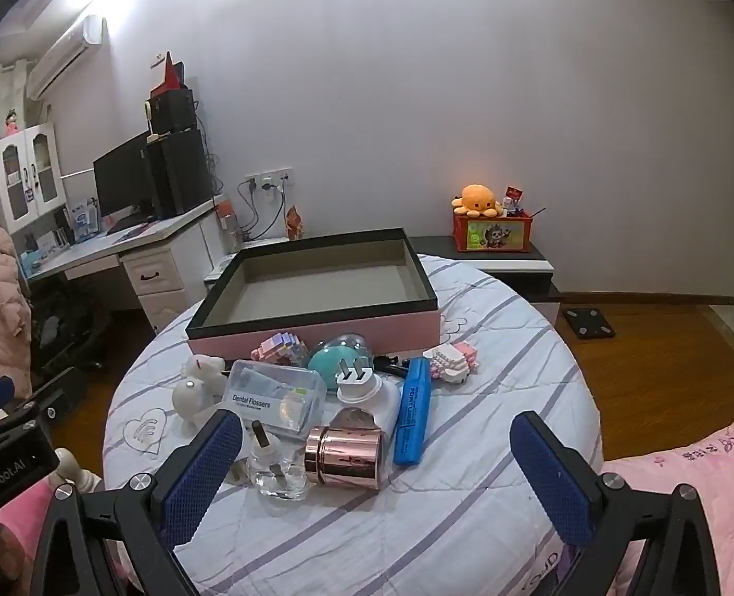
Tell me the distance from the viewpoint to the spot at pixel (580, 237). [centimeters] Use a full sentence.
The estimated depth of the spot at pixel (580, 237) from the camera is 142.0 centimeters.
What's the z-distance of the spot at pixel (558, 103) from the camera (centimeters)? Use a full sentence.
The spot at pixel (558, 103) has a depth from the camera of 110.2 centimeters.
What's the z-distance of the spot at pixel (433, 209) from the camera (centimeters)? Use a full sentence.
Seen from the camera, the spot at pixel (433, 209) lies at a depth of 145.2 centimeters.
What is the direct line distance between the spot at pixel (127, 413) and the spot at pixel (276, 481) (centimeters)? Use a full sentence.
The spot at pixel (127, 413) and the spot at pixel (276, 481) sit about 21.9 centimeters from each other.
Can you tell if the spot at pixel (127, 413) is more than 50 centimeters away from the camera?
no
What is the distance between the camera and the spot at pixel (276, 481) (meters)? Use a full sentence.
The z-distance from the camera to the spot at pixel (276, 481) is 0.215 meters.
